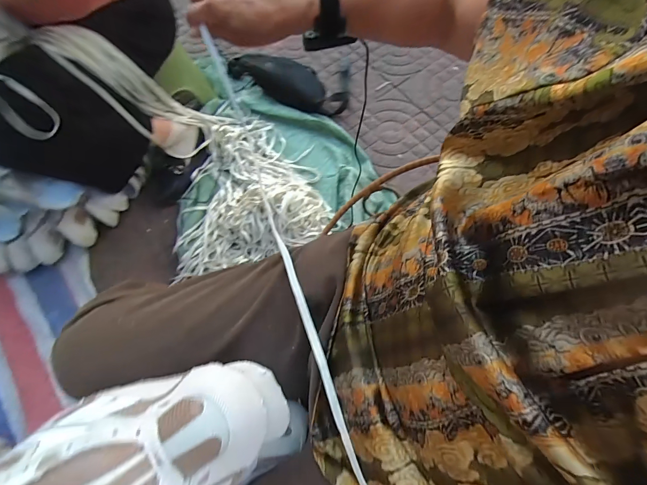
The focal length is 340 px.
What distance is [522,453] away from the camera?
189 millimetres

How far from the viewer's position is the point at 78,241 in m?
0.812

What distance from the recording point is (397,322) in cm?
26.8

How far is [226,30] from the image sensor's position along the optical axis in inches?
15.37

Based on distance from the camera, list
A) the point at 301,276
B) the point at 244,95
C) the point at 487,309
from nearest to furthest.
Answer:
the point at 487,309, the point at 301,276, the point at 244,95

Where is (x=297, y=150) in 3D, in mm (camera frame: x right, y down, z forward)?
(-72, -256, 940)

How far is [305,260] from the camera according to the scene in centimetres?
38.9

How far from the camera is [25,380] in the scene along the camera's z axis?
2.591 feet

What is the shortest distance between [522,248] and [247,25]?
374mm

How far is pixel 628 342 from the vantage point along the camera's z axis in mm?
149

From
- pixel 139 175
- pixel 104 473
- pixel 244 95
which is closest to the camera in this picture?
pixel 104 473

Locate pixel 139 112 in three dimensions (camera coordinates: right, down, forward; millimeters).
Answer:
(-415, -292, 756)

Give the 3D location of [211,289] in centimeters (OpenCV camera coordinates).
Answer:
(-12.7, 5.3, 38.2)

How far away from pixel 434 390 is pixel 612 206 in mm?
158

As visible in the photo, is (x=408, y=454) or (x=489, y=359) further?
(x=408, y=454)

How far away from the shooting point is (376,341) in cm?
29.1

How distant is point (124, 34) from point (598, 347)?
87.9 centimetres

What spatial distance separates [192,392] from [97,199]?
74.4 centimetres

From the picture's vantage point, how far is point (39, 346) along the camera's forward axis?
80.3 cm

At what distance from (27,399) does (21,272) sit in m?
0.295

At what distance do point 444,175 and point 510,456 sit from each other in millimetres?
177

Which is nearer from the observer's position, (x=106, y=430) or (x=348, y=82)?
(x=106, y=430)

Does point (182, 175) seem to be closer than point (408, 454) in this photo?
No
